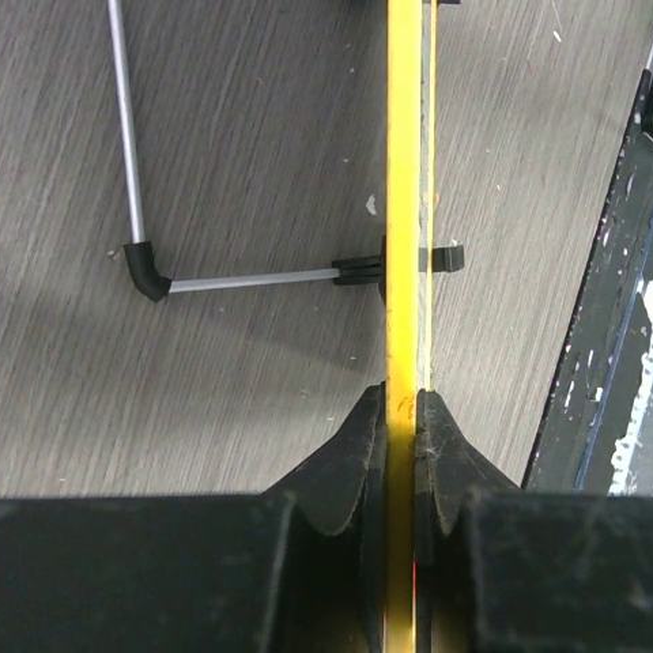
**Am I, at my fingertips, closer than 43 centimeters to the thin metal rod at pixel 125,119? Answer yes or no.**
yes

